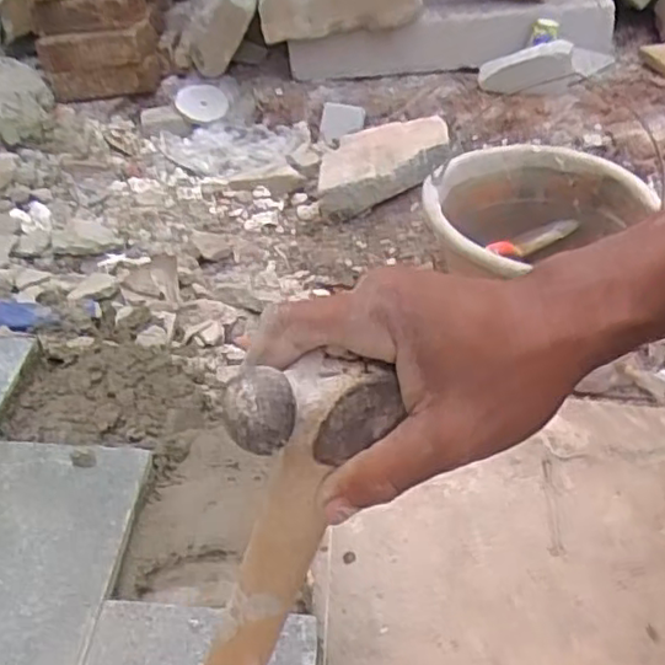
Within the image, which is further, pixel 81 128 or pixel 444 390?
pixel 81 128

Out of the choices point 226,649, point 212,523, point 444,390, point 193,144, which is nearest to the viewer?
point 444,390

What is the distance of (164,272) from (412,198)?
42.0cm

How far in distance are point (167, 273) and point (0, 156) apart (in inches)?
17.37

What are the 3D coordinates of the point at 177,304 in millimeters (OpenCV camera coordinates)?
(-199, -36, 990)

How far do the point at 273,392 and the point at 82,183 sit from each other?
3.722 feet

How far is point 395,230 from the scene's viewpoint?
3.793ft

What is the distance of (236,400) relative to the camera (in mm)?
265

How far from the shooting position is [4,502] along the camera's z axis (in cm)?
59.6

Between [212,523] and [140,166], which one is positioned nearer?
[212,523]

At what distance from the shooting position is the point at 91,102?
154.2cm

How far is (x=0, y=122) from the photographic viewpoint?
1.379m

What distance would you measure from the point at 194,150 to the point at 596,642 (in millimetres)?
1090

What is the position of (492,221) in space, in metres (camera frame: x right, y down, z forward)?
(0.199, -0.138, 0.979)

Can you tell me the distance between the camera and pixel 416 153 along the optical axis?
1.189 meters

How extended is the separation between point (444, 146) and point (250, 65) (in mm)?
581

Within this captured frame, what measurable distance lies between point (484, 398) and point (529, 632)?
0.383 m

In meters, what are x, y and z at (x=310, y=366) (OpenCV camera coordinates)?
(-0.008, 0.013, 0.284)

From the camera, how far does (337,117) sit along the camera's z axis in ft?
4.749

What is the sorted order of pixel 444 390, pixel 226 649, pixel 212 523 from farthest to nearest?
pixel 212 523 > pixel 226 649 > pixel 444 390

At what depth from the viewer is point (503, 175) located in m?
0.961

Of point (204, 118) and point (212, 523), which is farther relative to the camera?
point (204, 118)

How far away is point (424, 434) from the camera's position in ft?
0.935
